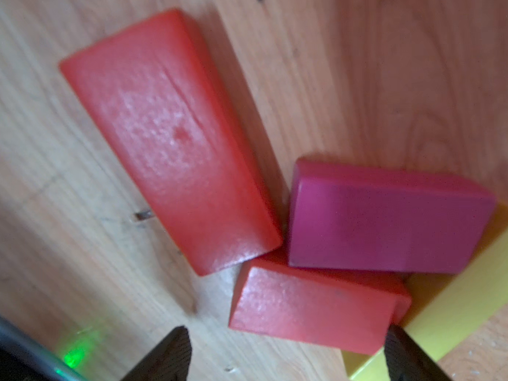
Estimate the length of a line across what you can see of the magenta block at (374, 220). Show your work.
True size ~ 6.2 cm
Opposite edges: (290, 212), (482, 231)
Apparent size = sqrt((482 - 290)**2 + (231 - 212)**2) = 193 px
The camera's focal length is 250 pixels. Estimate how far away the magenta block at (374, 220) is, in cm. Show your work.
Depth = focal length * true size / apparent size = 250 * 6.2 / 193 = 8.0 cm
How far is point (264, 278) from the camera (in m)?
0.079
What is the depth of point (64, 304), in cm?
9.4
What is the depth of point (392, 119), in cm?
7.5
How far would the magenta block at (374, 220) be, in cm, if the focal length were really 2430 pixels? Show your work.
Depth = focal length * true size / apparent size = 2430 * 6.2 / 193 = 78.1 cm
